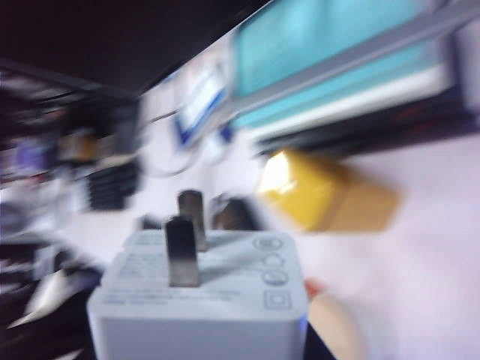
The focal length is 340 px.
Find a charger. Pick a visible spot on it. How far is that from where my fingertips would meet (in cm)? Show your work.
Where the fingertips would meet: pixel (212, 311), depth: about 9.6 cm
Charger: pixel (203, 301), depth: about 7.4 cm
Forward = object depth - fingertip depth = 7.4 - 9.6 = -2.2 cm
Right of the fingertips: about 0.0 cm
Down from the fingertips: about -1.1 cm
Straight-line distance = sqrt(forward^2 + right^2 + down^2) = sqrt((-2.2)^2 + 0.0^2 + (-1.1)^2) = 2.5 cm
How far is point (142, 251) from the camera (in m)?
0.087
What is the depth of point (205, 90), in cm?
69.5
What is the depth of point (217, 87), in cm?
66.2
